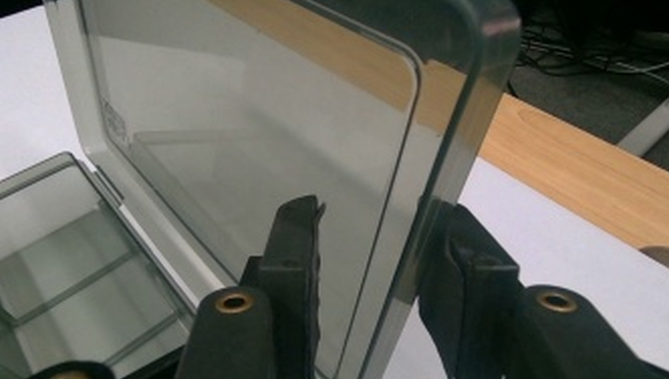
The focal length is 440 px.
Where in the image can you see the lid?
[256, 134]

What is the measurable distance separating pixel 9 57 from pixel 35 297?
26.3 centimetres

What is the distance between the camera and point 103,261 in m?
0.227

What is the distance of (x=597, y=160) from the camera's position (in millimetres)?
299

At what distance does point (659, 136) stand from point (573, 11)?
0.449 meters

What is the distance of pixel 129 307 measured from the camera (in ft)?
0.681

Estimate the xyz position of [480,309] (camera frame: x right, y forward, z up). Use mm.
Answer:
(25, 73, -20)

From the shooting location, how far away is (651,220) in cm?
26.2

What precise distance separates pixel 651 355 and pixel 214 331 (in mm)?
208

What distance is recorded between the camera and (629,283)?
0.213m

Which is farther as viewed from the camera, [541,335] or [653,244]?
[653,244]

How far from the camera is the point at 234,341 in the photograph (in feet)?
0.197

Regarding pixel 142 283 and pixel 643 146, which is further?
pixel 643 146

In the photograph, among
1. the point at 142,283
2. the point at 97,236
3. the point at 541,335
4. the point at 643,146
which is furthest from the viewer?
the point at 643,146

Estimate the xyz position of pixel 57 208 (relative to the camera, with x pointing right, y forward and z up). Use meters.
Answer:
(-0.150, 0.234, -0.010)

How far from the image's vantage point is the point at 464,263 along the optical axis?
0.247 ft

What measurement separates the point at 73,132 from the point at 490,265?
1.028ft

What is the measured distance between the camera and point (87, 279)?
0.719 ft
